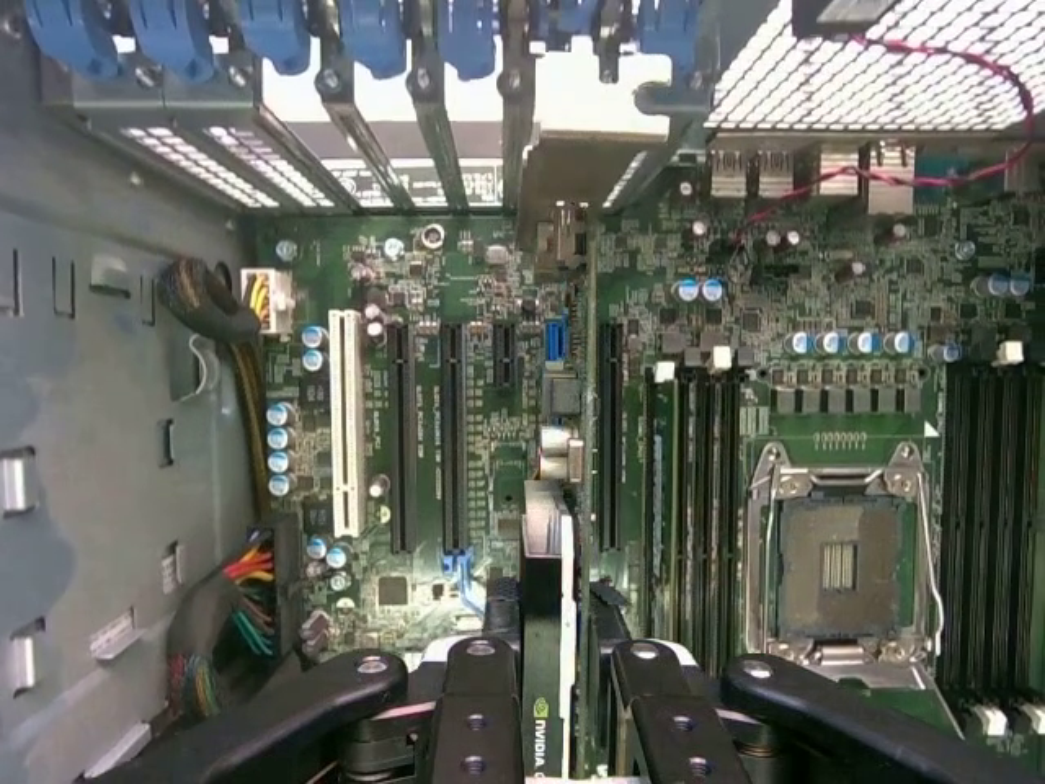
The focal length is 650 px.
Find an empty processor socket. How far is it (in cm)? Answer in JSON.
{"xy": [838, 564], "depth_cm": 26.2}
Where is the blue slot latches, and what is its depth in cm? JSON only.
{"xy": [374, 35], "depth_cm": 12.9}
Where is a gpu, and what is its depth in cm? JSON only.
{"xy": [551, 652], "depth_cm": 12.5}
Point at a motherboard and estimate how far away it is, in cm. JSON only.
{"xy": [786, 280], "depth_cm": 25.5}
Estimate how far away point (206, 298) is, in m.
0.19
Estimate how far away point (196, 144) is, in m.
0.17
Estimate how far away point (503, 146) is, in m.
0.18
